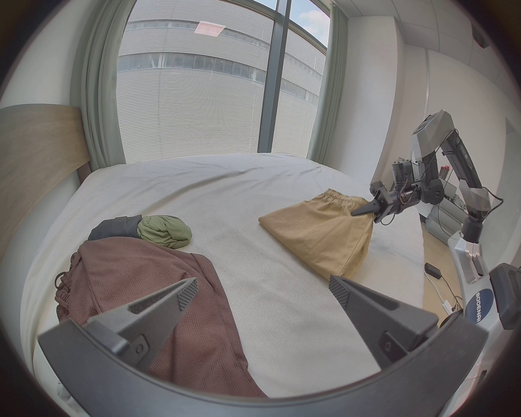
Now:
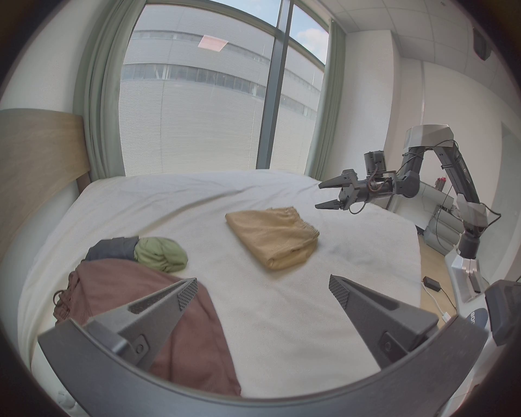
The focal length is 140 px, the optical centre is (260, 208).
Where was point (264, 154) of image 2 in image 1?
[265, 138]
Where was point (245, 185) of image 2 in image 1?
[247, 167]
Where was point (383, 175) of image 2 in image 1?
moved
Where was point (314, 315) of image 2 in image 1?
[320, 288]
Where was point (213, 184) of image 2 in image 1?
[215, 167]
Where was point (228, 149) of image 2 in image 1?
[228, 134]
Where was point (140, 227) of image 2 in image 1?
[143, 207]
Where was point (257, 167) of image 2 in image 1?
[259, 150]
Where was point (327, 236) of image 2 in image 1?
hidden
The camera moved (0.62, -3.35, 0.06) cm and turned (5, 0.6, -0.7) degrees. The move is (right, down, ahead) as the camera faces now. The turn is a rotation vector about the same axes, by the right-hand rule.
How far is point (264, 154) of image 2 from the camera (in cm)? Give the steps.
In image 1: (265, 138)
Lens distortion: small
Corrected for the turn = (265, 138) rotated by (-5, -0.6, 0.7) degrees = (264, 153)
Parallax in y = 153 - 154 = -1 px, too small to triangulate
Estimated depth ~ 149.7 cm
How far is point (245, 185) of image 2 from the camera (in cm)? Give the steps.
In image 1: (247, 167)
Lens distortion: small
Corrected for the turn = (247, 167) rotated by (-5, -0.6, 0.7) degrees = (246, 180)
Parallax in y = 180 - 185 = -5 px, too small to triangulate
Estimated depth ~ 87.7 cm
